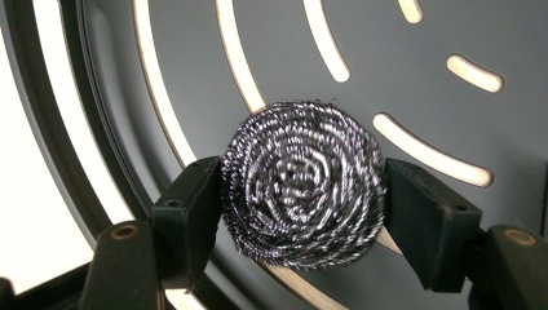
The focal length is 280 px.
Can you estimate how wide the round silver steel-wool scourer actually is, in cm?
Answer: 4.6
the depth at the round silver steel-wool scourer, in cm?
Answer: 7.7
